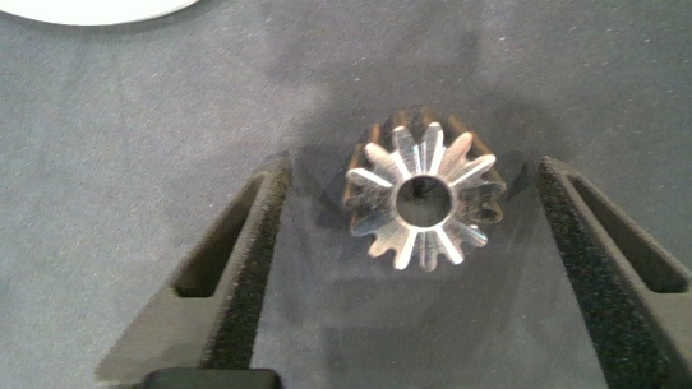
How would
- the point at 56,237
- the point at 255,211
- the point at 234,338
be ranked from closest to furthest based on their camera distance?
1. the point at 234,338
2. the point at 255,211
3. the point at 56,237

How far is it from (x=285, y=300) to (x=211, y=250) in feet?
0.214

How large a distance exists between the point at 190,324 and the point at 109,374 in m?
0.013

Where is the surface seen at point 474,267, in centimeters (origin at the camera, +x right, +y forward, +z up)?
(4.4, 14.0, -2.5)

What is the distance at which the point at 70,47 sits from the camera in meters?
0.126

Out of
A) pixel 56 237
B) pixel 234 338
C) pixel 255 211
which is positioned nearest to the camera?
pixel 234 338

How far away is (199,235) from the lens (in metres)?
0.146

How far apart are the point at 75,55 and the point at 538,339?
179mm

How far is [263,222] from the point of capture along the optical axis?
10.0 cm

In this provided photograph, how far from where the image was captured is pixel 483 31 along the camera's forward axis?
112 mm

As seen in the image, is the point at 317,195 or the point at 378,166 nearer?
the point at 378,166

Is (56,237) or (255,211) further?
(56,237)

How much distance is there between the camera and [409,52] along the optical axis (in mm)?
116

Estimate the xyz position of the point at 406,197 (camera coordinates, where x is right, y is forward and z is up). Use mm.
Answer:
(18, 122, -1)

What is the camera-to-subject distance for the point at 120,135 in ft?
0.442

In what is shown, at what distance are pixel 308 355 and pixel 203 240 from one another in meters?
0.087

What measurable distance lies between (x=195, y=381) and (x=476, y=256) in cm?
10.0

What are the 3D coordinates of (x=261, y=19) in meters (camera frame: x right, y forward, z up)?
(-0.024, 0.117, 0.049)

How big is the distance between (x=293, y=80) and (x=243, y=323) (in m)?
0.070

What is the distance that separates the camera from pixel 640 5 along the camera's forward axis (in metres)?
0.105

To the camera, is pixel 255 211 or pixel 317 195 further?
pixel 317 195

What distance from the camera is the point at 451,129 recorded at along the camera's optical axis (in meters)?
0.122

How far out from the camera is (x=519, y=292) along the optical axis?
0.142 meters
